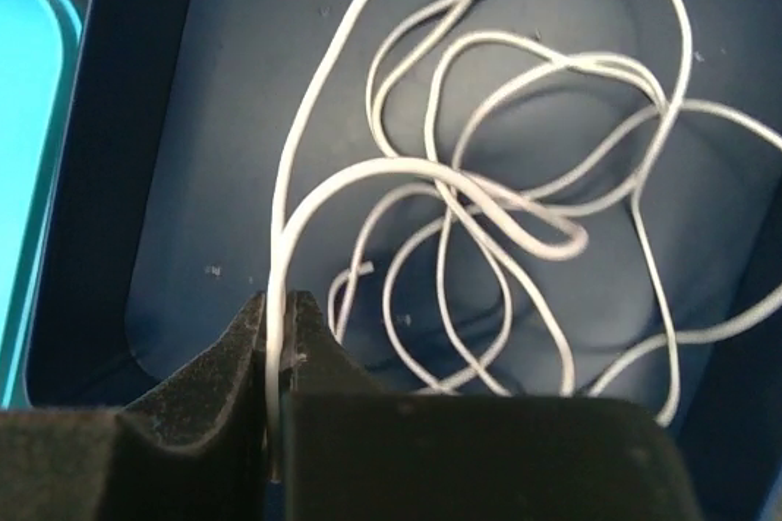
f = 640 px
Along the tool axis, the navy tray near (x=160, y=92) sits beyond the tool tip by 84 millimetres.
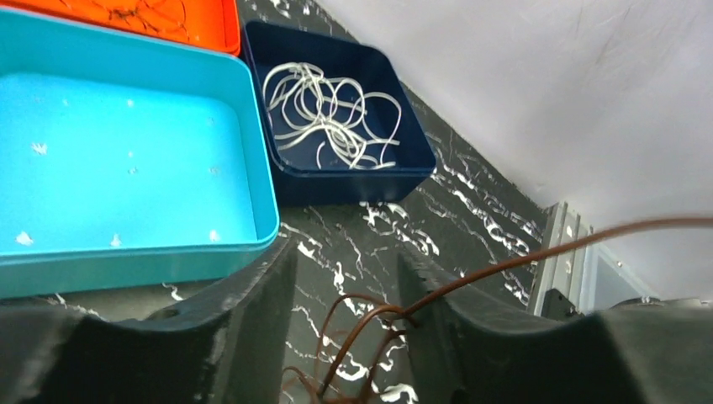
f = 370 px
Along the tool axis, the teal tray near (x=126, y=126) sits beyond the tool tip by 162 millimetres.
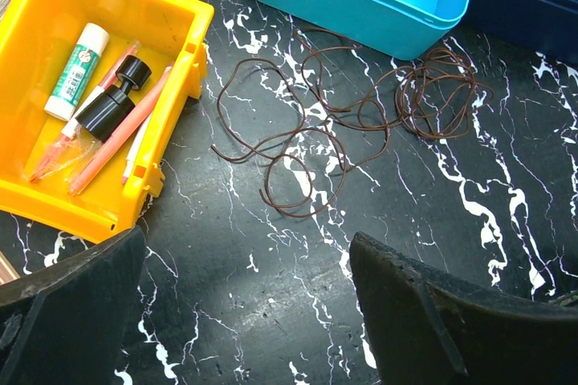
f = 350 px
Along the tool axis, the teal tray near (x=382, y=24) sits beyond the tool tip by 221 millimetres.
